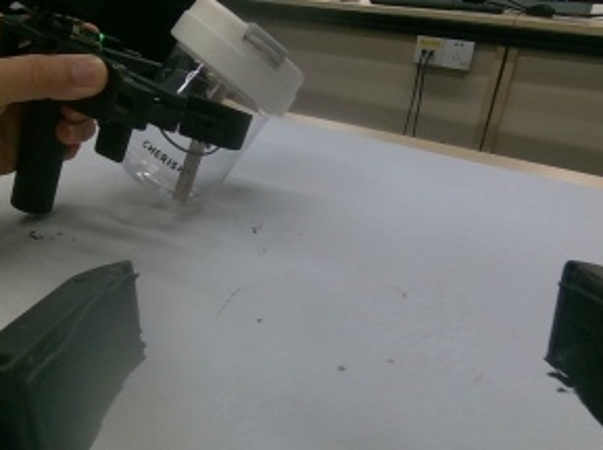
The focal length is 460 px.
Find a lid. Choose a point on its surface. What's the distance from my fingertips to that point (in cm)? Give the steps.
Where the fingertips would meet: pixel (339, 275), depth ≈ 11.2 cm
Lid: pixel (226, 42), depth ≈ 25.1 cm
Ahead = object depth − fingertip depth = 25.1 − 11.2 = 13.9 cm
Right of the fingertips ≈ -5.2 cm
Down from the fingertips ≈ -12.1 cm
Straight-line distance = √(ahead² + right² + down²) = √(13.9² + (-5.2)² + (-12.1)²) = 19.1 cm
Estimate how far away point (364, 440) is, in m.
0.162
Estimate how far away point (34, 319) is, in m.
0.069
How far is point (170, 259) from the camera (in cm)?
25.5
